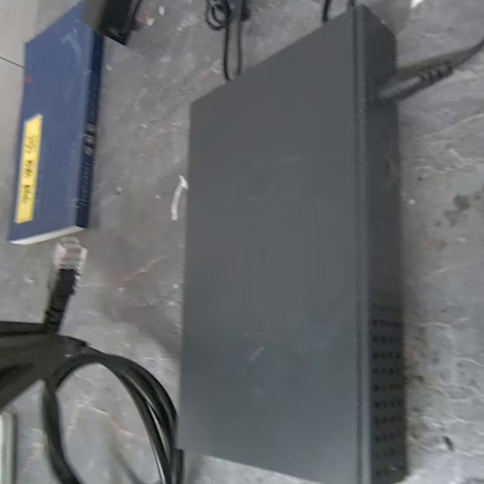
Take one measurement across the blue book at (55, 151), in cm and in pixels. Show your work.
True size ≈ 18.7 cm
Edges: (47, 239), (68, 12)
Size in the image = √((68 - 47)² + (239 - 12)²) = 228 px
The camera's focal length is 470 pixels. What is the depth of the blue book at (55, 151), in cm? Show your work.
Distance from the camera = focal length · true size / size in the image = 470 · 18.7 / 228 = 38.5 cm
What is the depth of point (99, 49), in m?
0.379
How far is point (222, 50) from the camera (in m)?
0.269
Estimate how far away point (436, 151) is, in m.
0.171
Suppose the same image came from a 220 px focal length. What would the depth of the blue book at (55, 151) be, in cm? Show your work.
Distance from the camera = focal length · true size / size in the image = 220 · 18.7 / 228 = 18.0 cm
